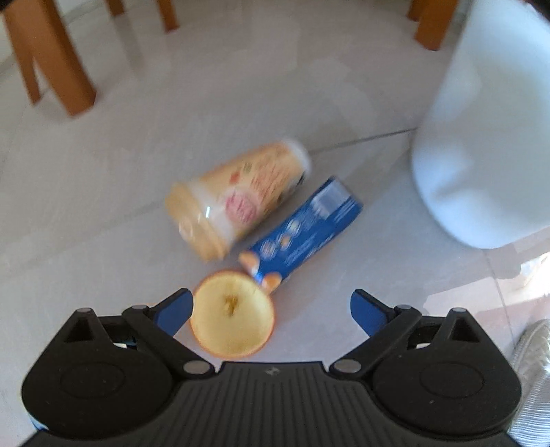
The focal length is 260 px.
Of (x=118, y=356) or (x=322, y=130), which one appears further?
(x=322, y=130)

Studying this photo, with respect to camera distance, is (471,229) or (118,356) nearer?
(118,356)

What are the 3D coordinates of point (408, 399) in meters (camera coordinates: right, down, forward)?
(0.031, 0.040, 0.044)

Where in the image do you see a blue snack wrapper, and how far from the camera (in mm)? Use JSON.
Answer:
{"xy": [302, 233], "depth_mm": 204}

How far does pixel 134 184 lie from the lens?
0.275 meters

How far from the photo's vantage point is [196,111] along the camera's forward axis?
304 millimetres

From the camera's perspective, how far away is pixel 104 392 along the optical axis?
4.1 centimetres

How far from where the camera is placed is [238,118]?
11.67 inches

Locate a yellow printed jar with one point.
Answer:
(237, 199)

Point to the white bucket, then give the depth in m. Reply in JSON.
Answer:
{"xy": [481, 137], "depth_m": 0.146}

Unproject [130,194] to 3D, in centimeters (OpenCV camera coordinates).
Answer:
(-17.9, -4.4, 27.2)

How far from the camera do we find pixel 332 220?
209 millimetres

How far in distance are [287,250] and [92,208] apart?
0.262 meters

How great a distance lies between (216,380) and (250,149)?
26.1 centimetres

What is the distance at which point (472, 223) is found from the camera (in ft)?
0.677

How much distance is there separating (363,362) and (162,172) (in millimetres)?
290

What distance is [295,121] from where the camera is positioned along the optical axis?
29.1cm

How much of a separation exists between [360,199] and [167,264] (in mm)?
215

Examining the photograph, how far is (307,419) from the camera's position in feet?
0.139

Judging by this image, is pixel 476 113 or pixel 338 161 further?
pixel 338 161
